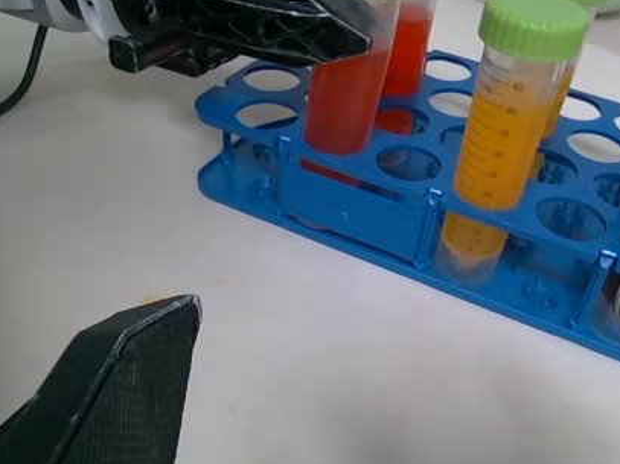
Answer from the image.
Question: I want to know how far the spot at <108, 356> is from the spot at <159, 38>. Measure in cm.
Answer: Straight line: 19.5 cm.

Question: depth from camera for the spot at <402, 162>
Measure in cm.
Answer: Somewhere near 26.0 cm.

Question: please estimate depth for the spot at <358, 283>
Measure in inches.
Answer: I'd say 10.3 in.

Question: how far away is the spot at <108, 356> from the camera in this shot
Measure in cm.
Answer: 7.4 cm from the camera.

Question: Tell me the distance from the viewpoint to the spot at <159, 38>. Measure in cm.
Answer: Its depth is about 24.4 cm.

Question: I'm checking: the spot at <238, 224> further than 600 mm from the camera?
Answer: Nope

